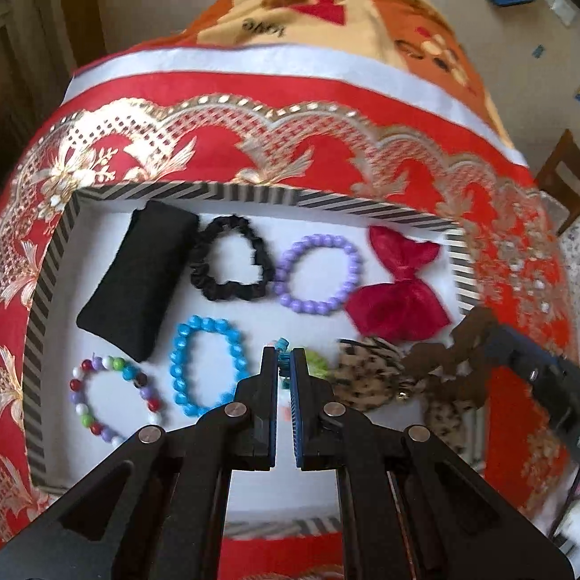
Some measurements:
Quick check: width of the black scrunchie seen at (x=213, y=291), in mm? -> Approx. 57 millimeters.
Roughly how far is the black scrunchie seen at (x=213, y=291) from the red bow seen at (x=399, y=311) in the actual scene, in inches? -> Approx. 5.1 inches.
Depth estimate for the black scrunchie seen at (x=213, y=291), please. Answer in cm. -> Approx. 18.2 centimeters.
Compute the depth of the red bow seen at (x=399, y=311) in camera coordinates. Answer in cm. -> Approx. 18.3 centimeters.
